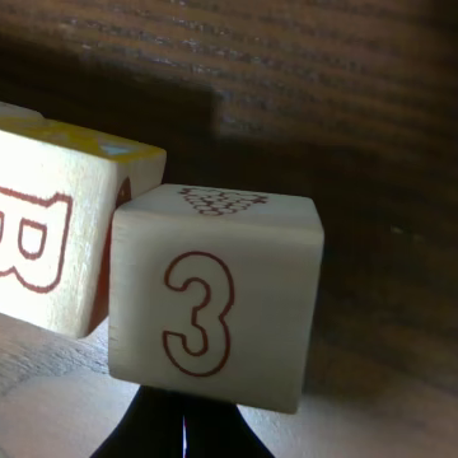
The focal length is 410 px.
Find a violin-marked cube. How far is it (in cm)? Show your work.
Location: (218, 248)
Edges: (110, 280), (313, 307)
Size in pixels = √((313 − 110)² + (307 − 280)²) = 205 px
Real size ≈ 3.0 cm
Depth = focal length × real size ÷ size in pixels = 410 × 3.0 ÷ 205 = 6.0 cm
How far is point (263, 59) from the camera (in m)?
0.08
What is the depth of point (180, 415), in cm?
6.6
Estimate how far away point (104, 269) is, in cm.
6.6
